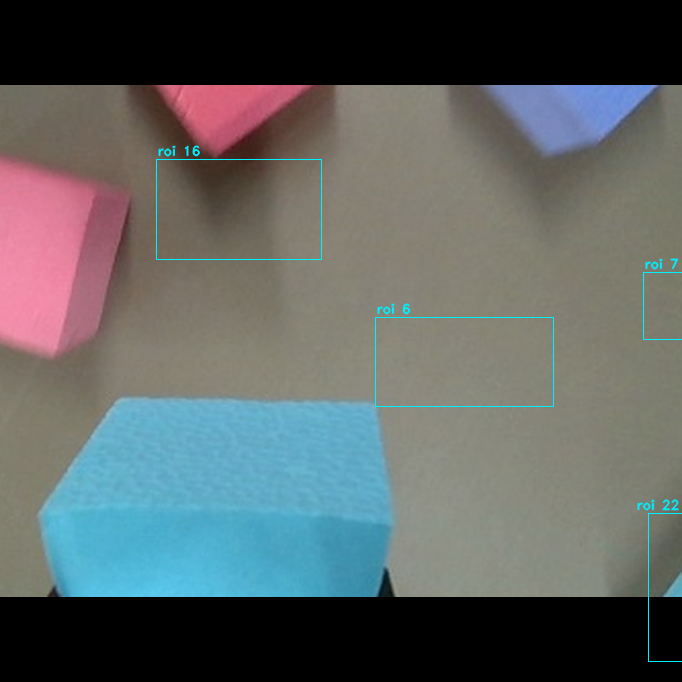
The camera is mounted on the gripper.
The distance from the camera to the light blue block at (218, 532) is 13.7 cm.
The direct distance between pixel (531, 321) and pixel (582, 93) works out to 10.3 cm.
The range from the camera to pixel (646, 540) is 35.5 cm.
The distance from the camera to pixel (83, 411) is 33.3 cm.
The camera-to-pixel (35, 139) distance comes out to 31.4 cm.
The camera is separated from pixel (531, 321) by 33.7 cm.
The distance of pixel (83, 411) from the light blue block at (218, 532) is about 21.5 cm.
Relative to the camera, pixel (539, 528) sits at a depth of 35.2 cm.
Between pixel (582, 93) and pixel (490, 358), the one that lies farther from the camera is pixel (490, 358).
